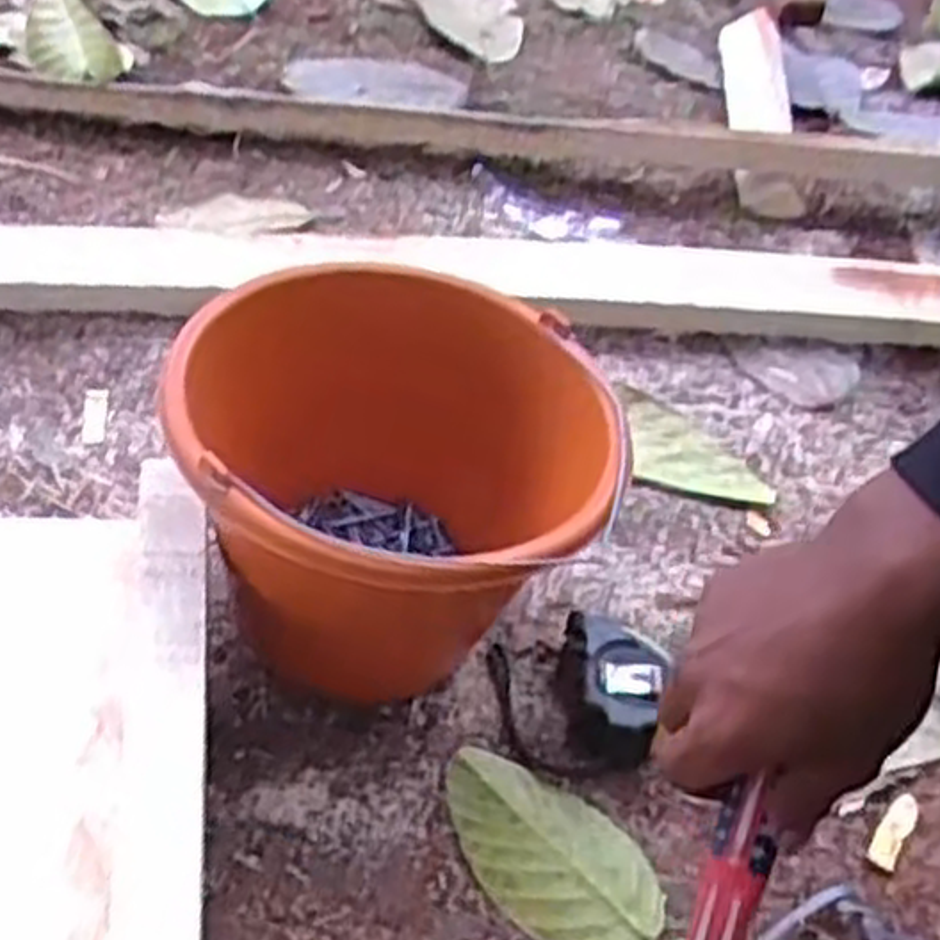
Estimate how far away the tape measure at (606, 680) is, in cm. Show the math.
Edge pixels: (614, 619), (615, 769)
Physical span ~ 8.7 cm
Span in pixels = sqrt((615 - 614)**2 + (769 - 619)**2) = 150 px
Focal length ~ 1260 px
Distance from the camera = focal length * physical span / span in pixels = 1260 * 8.7 / 150 = 73.1 cm
